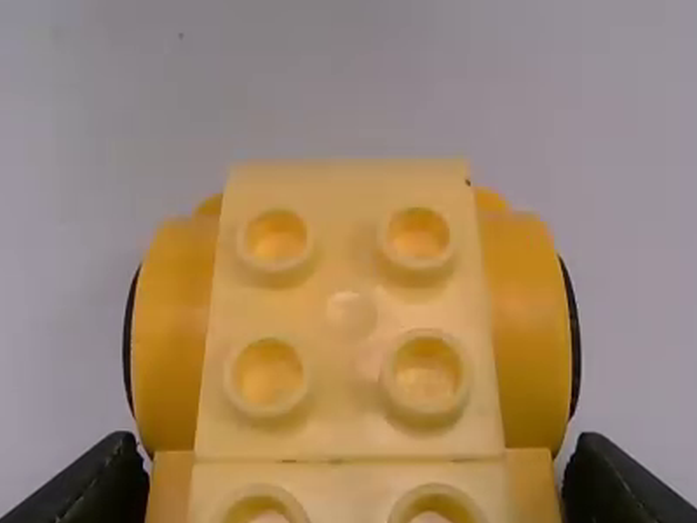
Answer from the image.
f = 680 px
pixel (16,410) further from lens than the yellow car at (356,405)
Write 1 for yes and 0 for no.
1

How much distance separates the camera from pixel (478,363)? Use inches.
2.8 inches.

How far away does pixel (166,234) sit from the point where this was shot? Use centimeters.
8.8 centimeters.

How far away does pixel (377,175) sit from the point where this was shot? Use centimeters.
8.2 centimeters.

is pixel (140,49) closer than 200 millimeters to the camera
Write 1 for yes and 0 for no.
1

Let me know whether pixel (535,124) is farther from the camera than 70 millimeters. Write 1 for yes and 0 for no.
1

